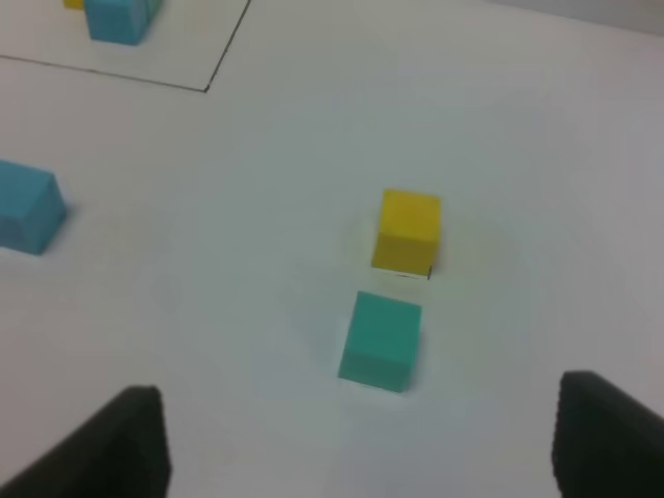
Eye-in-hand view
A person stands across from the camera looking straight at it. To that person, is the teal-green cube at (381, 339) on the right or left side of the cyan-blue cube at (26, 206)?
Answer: left
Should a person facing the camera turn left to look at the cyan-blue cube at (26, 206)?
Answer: no
